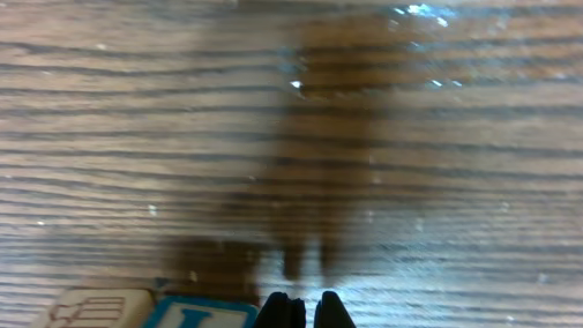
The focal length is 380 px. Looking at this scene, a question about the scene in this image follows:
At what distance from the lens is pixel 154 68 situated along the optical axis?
0.093 meters

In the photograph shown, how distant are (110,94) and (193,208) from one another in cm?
3.6

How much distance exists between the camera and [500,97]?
0.085 metres

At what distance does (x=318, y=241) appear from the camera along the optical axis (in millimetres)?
101

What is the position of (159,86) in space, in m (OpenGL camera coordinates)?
(-0.032, 0.019, -0.094)

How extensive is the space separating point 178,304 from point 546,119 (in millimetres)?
107

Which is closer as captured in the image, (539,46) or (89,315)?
(539,46)

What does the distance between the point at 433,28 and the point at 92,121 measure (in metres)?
0.087

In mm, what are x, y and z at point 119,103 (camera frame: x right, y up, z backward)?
(-44, 15, -96)

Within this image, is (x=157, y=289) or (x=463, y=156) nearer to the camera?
(x=463, y=156)

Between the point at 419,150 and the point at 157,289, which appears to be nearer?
the point at 419,150

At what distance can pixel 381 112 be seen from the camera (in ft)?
0.292

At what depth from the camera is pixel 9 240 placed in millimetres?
114

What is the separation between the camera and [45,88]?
0.321ft

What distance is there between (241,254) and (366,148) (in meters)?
0.045

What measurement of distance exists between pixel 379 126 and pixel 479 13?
3.2 cm

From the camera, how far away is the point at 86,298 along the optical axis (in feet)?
0.361

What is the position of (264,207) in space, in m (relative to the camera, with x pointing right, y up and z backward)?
(-0.007, -0.012, -0.100)

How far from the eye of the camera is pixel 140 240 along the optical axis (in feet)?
0.353

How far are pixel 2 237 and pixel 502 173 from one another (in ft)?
0.467

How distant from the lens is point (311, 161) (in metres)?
0.095
